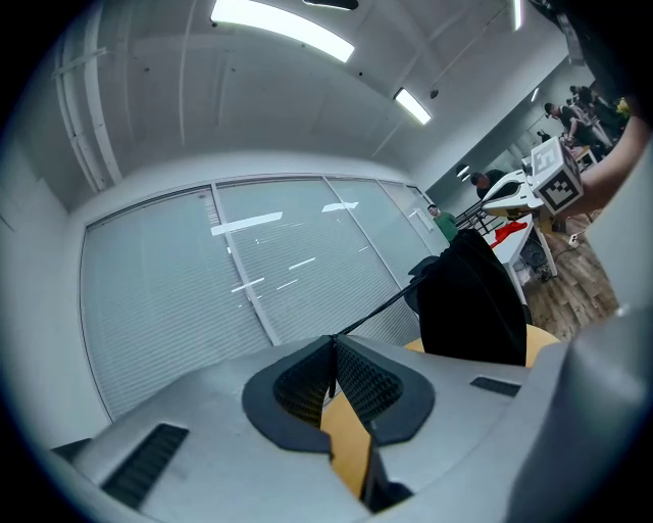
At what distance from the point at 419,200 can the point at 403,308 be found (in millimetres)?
2782

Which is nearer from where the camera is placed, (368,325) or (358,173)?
(368,325)

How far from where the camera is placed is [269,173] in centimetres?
122.6

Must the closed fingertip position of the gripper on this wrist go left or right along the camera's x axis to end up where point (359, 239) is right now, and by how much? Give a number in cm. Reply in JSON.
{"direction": "right", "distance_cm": 27.7}

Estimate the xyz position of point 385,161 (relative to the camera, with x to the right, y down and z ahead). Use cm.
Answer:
(128.0, -221.0, 300.0)

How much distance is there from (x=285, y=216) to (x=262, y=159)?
2.455 ft

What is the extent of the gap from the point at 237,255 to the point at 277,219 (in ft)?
1.289

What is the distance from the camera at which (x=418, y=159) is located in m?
3.099

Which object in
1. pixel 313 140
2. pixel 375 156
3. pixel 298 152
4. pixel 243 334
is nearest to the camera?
pixel 243 334

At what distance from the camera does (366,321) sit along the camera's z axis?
102.5cm

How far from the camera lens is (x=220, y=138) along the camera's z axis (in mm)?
1152

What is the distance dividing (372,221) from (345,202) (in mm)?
362

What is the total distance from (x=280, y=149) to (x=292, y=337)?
184.6cm

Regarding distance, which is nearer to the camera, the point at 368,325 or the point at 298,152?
the point at 368,325

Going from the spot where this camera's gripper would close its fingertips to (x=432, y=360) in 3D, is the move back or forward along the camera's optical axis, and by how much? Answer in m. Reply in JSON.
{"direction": "back", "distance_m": 0.048}

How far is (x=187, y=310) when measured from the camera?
1.921 ft

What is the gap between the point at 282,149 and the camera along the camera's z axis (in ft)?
4.888

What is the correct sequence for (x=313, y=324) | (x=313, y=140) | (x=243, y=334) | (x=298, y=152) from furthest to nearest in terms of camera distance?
(x=313, y=140) → (x=298, y=152) → (x=313, y=324) → (x=243, y=334)

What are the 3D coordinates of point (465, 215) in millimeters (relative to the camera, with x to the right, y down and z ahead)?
(4060, -1337, 3556)

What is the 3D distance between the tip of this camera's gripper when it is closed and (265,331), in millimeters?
768

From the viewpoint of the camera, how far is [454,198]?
3675 millimetres

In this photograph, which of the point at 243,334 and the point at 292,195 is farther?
the point at 292,195

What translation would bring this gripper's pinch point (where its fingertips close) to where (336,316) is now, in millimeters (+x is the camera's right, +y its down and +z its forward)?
(43, 301, 831)

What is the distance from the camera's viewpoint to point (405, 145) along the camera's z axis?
9.412ft

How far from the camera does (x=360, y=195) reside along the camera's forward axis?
1750 millimetres

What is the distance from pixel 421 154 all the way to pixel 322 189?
11.126ft

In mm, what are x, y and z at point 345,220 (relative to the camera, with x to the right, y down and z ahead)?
(159, -371, 1388)
